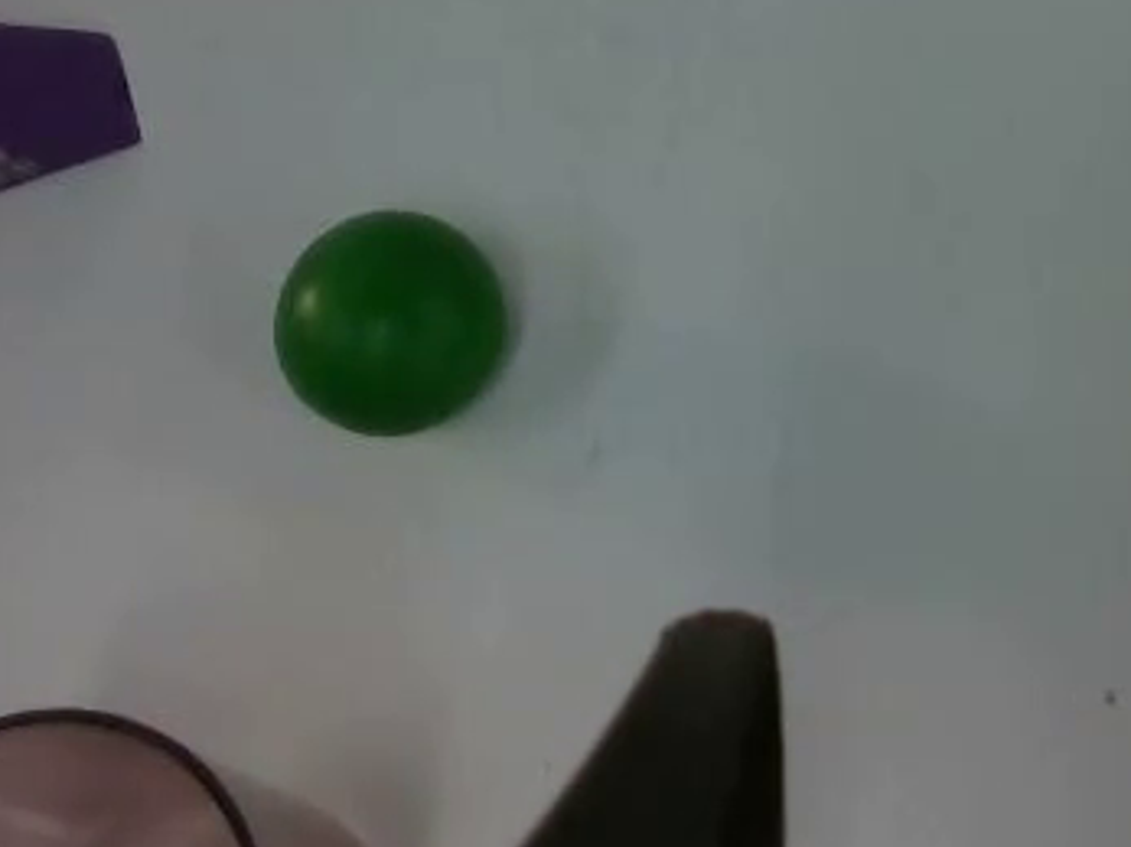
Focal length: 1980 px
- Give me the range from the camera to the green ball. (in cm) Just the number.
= 38.2
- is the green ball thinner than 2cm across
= No.
